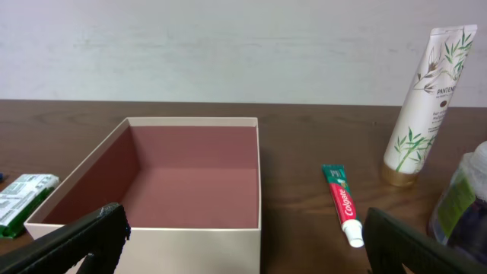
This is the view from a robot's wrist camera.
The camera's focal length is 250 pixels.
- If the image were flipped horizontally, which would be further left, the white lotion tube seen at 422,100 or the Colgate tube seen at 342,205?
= the white lotion tube
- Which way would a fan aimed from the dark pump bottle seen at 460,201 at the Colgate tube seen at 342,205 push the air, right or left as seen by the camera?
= left
